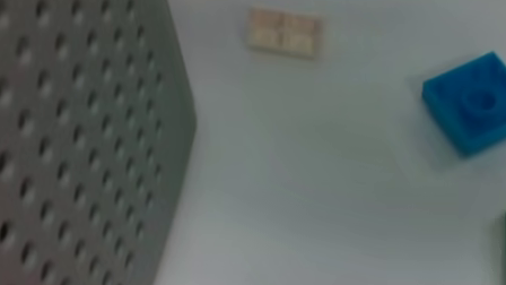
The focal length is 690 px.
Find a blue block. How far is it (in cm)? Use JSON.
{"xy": [478, 102], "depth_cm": 25.9}
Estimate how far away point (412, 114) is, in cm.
26.9
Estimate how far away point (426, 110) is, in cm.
27.0
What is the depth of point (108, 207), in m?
0.183
